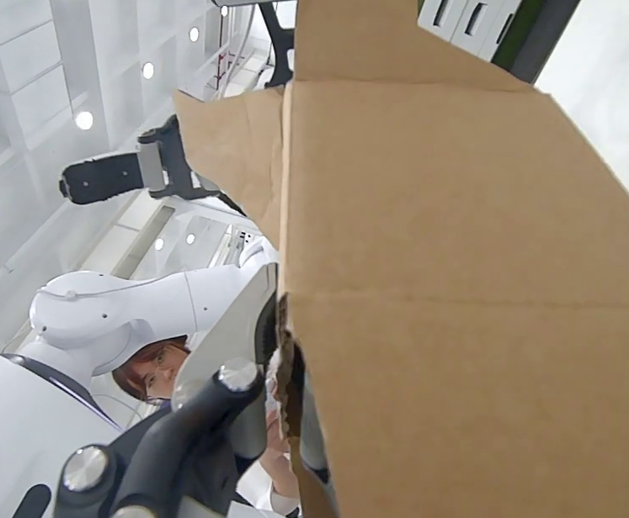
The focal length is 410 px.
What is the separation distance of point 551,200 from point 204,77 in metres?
7.183

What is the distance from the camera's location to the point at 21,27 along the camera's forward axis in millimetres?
3733

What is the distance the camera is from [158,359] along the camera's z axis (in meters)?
0.976

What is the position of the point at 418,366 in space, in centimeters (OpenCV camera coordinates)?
(1.6, 1.6, 6.2)

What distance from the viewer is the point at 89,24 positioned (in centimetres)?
417.5

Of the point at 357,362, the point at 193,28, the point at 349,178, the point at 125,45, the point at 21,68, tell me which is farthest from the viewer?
the point at 193,28

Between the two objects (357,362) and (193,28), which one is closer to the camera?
(357,362)

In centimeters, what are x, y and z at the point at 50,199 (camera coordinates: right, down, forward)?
(-306.9, -69.6, 446.6)

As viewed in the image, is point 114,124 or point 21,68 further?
point 114,124

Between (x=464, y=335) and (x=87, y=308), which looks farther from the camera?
(x=87, y=308)

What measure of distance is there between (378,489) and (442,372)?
0.064ft

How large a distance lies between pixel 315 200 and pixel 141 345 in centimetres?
53.1

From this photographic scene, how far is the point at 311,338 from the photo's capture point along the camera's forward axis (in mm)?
64

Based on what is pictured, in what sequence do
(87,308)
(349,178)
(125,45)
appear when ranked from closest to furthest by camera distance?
(349,178)
(87,308)
(125,45)

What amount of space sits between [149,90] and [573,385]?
635.3 cm

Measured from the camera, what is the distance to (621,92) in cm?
30.6

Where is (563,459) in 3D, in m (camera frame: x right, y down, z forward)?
(0.035, 0.028, 0.055)

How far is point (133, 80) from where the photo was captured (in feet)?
16.729

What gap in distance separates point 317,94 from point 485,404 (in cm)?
8.7

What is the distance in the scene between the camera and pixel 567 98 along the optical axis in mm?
381

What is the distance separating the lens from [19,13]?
368.4 cm

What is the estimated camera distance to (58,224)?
14.903 feet

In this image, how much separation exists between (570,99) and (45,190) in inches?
207.71
